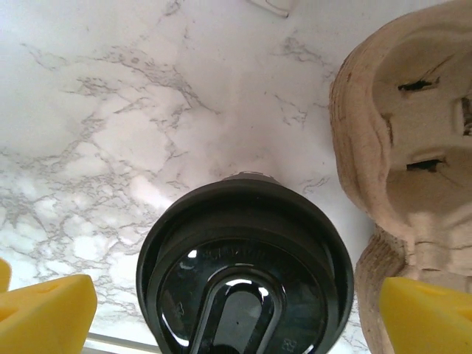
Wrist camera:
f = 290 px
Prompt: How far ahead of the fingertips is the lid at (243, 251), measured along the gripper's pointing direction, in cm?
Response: 0.9 cm.

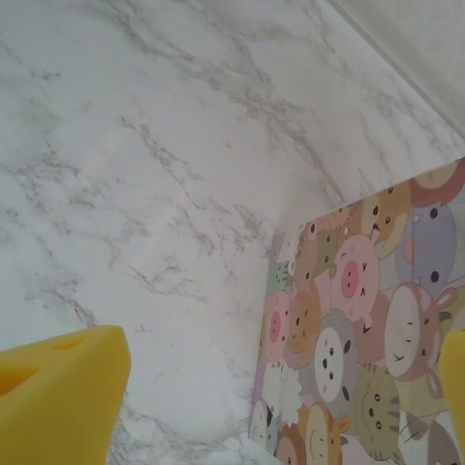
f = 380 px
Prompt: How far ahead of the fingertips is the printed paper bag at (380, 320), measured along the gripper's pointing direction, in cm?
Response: 11.2 cm.

